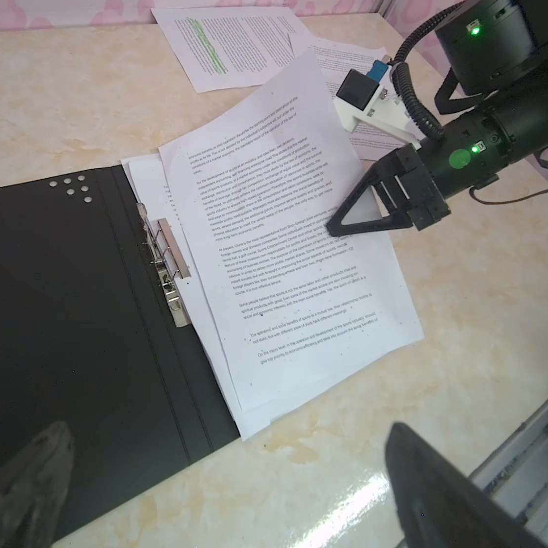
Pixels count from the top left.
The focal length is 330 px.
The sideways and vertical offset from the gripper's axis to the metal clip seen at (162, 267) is 62 mm left and 79 mm down.
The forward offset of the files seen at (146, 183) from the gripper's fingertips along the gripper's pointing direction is 323 mm.
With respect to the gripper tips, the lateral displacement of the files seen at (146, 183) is 88 mm left.
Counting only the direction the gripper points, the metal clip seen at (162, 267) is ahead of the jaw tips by 241 mm.
